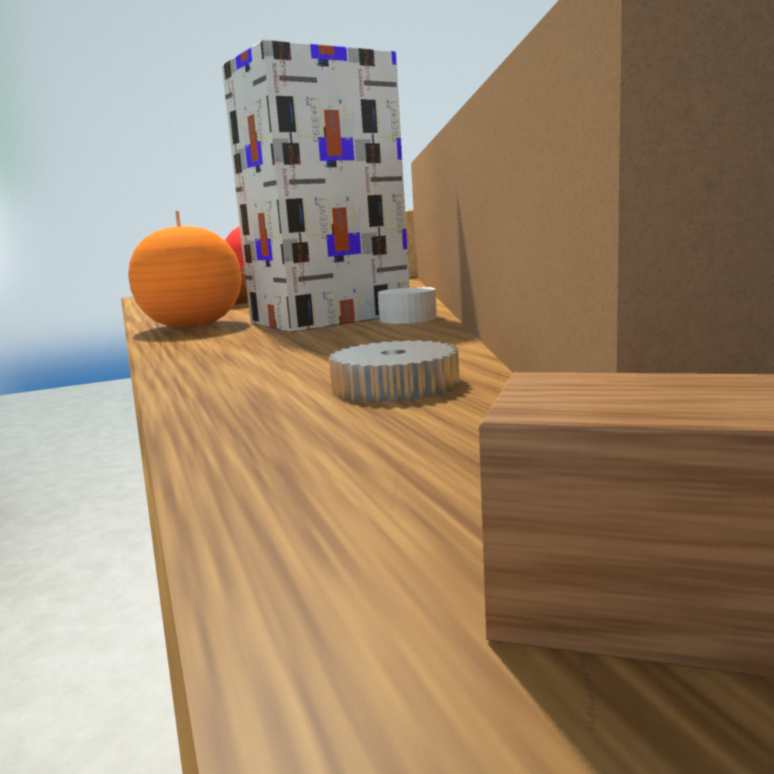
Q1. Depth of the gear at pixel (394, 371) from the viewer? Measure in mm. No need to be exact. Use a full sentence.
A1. In camera coordinates, the gear at pixel (394, 371) has a depth of 250 millimetres.

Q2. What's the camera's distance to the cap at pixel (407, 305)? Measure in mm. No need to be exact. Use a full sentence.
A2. From where the picture was taken, the cap at pixel (407, 305) is about 434 millimetres away.

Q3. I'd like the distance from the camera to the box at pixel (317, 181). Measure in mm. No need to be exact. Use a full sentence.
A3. In this image, the depth of the box at pixel (317, 181) is roughly 424 millimetres.

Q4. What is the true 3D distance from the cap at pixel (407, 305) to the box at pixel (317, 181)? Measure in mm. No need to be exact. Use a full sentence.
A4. The distance separating the cap at pixel (407, 305) and the box at pixel (317, 181) is roughly 94 millimetres.

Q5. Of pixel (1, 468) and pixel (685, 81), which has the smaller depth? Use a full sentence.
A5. The nearer to the camera, of pixel (1, 468) and pixel (685, 81), is pixel (685, 81).

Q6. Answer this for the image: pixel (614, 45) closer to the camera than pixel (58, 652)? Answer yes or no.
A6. Yes

